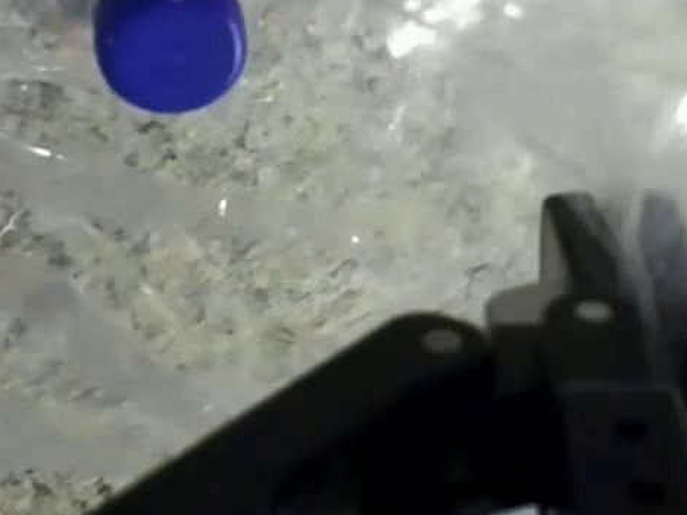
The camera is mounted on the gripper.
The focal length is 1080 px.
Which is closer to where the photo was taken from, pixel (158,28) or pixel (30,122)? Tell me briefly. Pixel (158,28) is the nearer one.
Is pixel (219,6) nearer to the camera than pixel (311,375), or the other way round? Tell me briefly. The closer one is pixel (311,375).
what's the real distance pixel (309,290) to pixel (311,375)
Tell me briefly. It comes to 15.5 inches.
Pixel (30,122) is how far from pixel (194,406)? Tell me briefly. Looks like 7.2 inches.
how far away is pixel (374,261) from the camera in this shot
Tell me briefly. Depth: 20.1 inches.
